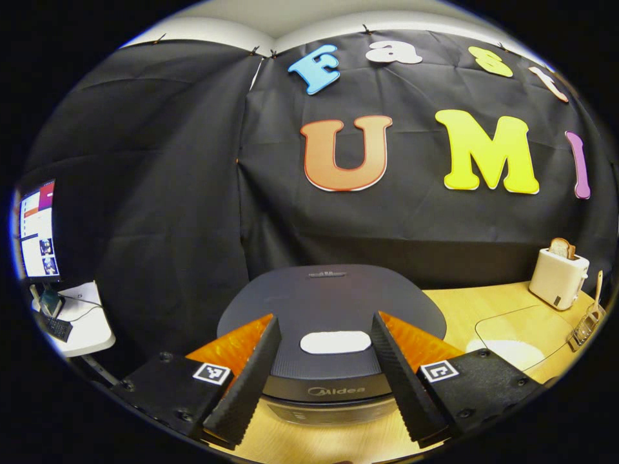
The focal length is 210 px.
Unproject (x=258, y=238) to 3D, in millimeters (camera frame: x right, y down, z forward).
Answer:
(-198, 27, 779)

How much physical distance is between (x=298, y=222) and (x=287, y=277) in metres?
0.446

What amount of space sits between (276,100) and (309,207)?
0.578 meters

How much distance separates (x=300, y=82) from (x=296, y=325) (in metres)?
0.971

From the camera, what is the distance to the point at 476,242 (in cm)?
44.3

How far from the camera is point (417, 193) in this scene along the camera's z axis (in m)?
0.513

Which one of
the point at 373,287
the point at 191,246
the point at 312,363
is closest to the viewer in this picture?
the point at 312,363

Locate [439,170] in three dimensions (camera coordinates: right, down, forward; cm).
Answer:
(36.5, -20.3, 47.2)

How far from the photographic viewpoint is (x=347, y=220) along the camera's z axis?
60.5 cm

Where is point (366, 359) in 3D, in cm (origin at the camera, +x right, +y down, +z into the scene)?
(3.5, 9.7, 10.7)

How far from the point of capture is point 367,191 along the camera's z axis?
579 mm

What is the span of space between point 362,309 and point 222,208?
69.4cm

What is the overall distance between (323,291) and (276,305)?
0.171 feet

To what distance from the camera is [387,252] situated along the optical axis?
57.0 centimetres

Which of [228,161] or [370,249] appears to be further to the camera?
[228,161]

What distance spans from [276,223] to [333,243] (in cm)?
22.9

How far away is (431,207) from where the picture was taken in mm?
498

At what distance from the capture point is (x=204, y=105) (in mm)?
595

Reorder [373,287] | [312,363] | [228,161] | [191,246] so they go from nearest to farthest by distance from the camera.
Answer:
[312,363], [373,287], [191,246], [228,161]

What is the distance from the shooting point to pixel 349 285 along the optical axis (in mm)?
212

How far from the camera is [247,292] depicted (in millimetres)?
210

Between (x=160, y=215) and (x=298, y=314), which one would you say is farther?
(x=160, y=215)

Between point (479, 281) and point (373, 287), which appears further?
point (479, 281)
